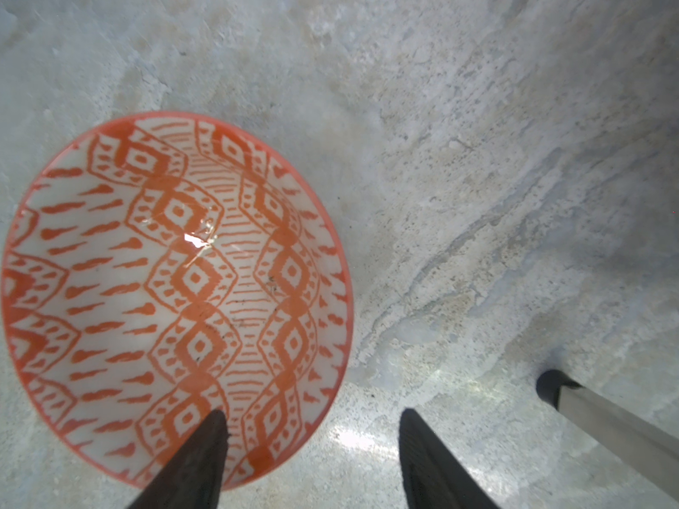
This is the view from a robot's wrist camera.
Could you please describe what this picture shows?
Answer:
The picture shows a patterned bowl on a mottled grey surface, with two dark gripper fingers at the bottom edge and a grey bar with a black tip at the lower right.
Is the orange-red patterned bowl at (176, 282) set back farther from the camera than point (385, 448)?
Answer:
nope
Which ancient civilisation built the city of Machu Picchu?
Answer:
Machu Picchu was built by the Inca civilisation.
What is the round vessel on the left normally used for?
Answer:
Holding or serving food
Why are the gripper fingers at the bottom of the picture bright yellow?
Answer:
They are not yellow; they are dark.
